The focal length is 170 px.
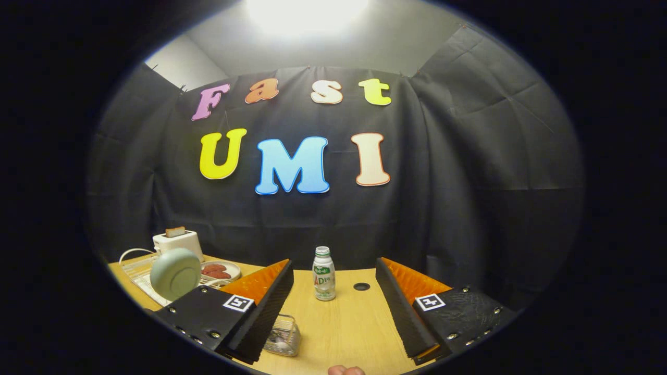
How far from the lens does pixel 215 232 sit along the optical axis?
27.07 inches

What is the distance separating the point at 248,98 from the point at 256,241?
36.21 inches

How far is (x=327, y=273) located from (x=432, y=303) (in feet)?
1.252

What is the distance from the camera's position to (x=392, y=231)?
0.760m

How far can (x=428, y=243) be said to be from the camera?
720 millimetres

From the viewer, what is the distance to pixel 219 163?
0.716 meters

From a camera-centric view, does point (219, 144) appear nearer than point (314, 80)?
Yes

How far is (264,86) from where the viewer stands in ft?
2.523

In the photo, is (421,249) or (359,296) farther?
(421,249)

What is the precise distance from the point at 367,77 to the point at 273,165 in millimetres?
866

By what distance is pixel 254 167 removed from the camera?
0.736 meters

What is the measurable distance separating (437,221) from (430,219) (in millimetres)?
42

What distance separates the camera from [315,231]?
29.10 inches

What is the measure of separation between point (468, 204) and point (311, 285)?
708mm

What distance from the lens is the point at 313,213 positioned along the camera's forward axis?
2.447 feet

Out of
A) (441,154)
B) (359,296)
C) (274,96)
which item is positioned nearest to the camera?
(359,296)

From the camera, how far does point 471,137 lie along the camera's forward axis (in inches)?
20.96

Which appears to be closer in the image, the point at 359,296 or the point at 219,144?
the point at 359,296

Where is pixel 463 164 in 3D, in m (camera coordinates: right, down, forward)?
(0.545, -0.150, 0.588)

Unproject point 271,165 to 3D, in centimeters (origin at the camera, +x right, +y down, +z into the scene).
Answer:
(-31.2, -15.2, 74.4)

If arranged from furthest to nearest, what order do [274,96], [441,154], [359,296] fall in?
[274,96] > [441,154] > [359,296]

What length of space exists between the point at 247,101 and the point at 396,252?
4.099ft

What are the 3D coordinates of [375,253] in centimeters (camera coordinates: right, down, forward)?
(17.8, 31.9, 74.7)
